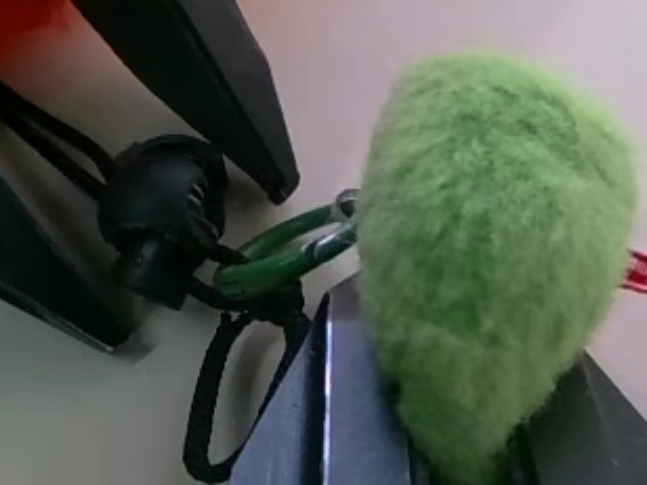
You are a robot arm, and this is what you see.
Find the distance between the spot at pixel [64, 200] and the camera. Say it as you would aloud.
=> thirteen centimetres
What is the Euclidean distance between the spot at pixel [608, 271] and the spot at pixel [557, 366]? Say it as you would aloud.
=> one centimetre
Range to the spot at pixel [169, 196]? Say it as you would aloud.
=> eleven centimetres
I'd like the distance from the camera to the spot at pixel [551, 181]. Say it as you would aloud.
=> seven centimetres
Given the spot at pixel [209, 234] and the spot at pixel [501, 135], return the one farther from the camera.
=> the spot at pixel [209, 234]
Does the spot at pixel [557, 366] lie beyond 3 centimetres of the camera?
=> yes
